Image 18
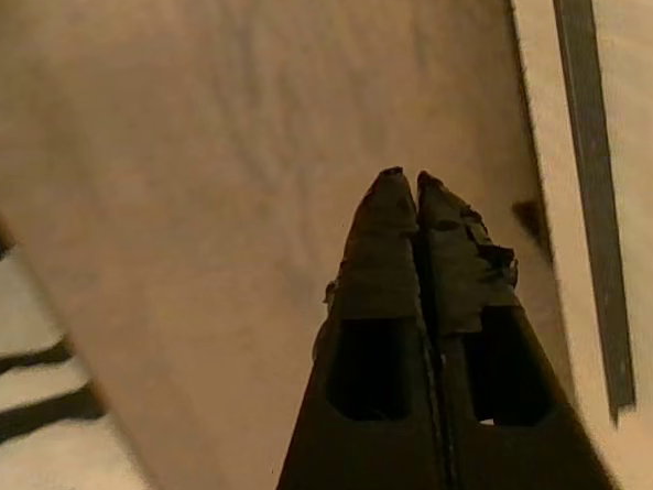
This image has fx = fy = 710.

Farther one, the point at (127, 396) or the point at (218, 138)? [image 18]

point at (127, 396)

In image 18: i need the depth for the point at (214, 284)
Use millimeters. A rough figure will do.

672

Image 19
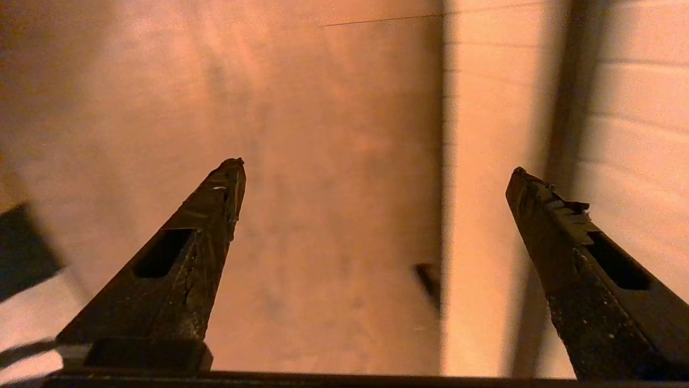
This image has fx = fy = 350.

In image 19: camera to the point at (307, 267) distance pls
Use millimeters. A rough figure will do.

479

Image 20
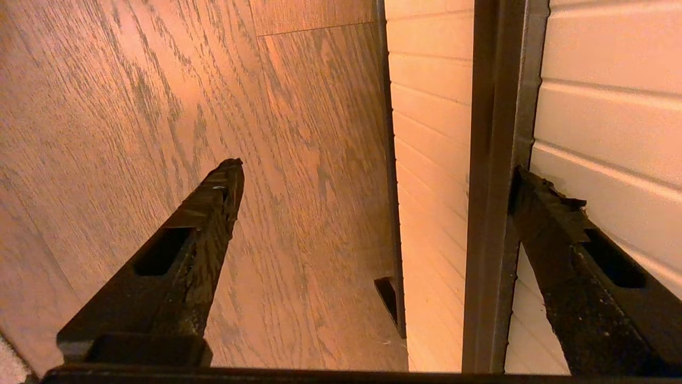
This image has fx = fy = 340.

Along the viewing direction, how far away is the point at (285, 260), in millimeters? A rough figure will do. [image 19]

468

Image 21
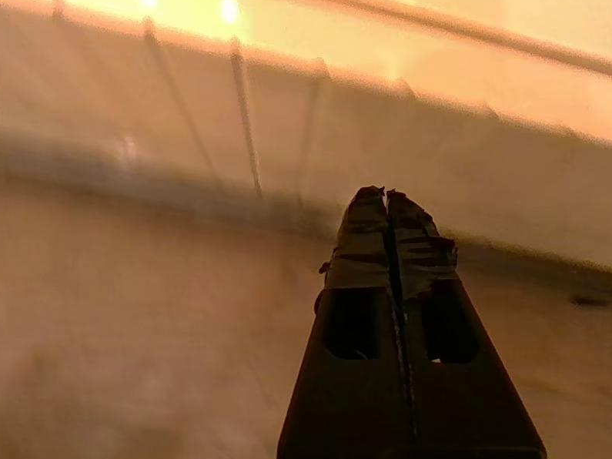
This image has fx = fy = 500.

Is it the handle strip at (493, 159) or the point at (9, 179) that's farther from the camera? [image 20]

point at (9, 179)

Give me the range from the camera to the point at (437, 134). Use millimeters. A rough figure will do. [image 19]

433

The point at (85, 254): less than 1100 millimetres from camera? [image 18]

yes

